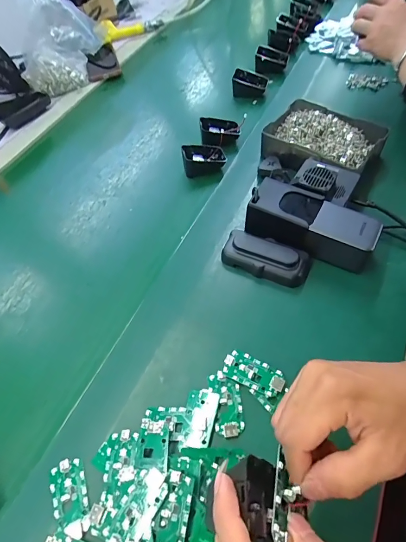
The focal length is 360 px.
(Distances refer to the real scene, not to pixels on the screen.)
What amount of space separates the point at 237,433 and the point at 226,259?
207 mm

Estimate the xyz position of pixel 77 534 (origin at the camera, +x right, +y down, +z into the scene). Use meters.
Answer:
(-0.108, 0.226, 0.305)

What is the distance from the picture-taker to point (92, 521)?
1.009ft

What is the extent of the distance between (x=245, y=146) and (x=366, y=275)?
10.85 inches

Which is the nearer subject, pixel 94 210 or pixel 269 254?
pixel 269 254

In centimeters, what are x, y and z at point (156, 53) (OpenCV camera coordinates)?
(-12.8, -59.9, 97.7)

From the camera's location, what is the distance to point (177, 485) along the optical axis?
0.302 metres

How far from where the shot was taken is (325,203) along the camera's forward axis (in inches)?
17.33

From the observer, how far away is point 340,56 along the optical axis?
76.0cm

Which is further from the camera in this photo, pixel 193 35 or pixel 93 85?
pixel 193 35

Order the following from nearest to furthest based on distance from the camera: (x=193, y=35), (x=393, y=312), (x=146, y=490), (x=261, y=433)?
(x=146, y=490)
(x=261, y=433)
(x=393, y=312)
(x=193, y=35)

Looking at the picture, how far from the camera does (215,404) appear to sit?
359 millimetres

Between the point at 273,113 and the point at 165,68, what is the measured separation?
1.548ft

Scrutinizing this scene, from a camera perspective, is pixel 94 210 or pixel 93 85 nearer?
pixel 94 210

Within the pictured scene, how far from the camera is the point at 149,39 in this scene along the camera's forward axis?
0.955 meters

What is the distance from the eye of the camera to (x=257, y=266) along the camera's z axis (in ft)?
1.445

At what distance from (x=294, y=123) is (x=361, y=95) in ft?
0.828

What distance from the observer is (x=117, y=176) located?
2.006 feet

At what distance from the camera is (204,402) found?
1.182 feet

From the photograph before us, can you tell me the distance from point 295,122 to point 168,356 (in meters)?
0.420

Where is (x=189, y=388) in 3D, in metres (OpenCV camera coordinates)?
(-0.014, 0.123, 0.373)

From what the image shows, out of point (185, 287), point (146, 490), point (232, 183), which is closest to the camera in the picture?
point (146, 490)

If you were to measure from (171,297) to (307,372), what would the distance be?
0.260 metres
